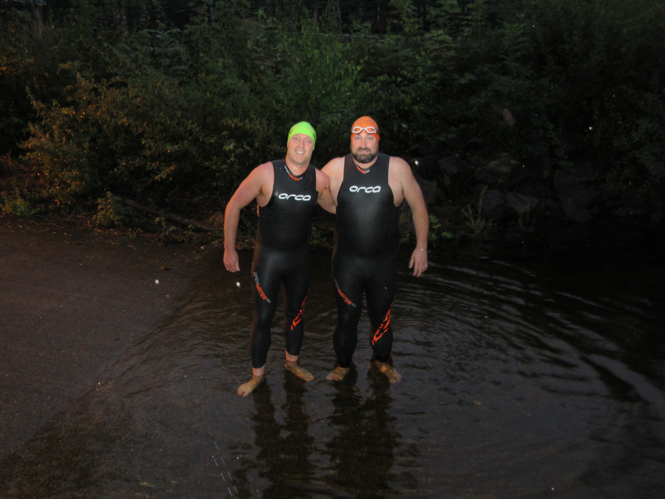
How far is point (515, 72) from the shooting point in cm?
1273

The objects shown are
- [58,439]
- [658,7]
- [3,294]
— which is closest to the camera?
[58,439]

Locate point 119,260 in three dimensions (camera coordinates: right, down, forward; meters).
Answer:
(-2.84, 0.15, 7.44)

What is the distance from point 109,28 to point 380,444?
493 inches

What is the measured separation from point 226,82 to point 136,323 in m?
4.53

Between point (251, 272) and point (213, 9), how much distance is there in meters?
9.58

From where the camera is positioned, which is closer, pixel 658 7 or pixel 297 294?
pixel 297 294

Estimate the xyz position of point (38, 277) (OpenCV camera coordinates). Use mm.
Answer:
(-3465, 326, 6559)

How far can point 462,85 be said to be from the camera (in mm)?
13298

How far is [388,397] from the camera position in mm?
4538

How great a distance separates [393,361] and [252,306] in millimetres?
1669

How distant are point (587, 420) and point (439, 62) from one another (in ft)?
34.3

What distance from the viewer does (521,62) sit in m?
13.4

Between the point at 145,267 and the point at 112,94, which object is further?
the point at 112,94

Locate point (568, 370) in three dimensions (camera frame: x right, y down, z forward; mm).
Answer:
(2122, 1085, 5031)

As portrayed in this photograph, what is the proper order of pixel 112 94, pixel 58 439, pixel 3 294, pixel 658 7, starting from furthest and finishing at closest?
pixel 658 7 → pixel 112 94 → pixel 3 294 → pixel 58 439

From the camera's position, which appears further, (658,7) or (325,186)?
(658,7)

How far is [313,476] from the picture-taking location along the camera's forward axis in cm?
357

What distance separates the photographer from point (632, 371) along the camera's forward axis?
5030 millimetres

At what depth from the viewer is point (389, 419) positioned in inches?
167

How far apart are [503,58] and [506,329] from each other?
9843 mm

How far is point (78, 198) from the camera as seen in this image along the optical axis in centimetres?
956

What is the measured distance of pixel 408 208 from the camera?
10.4 metres
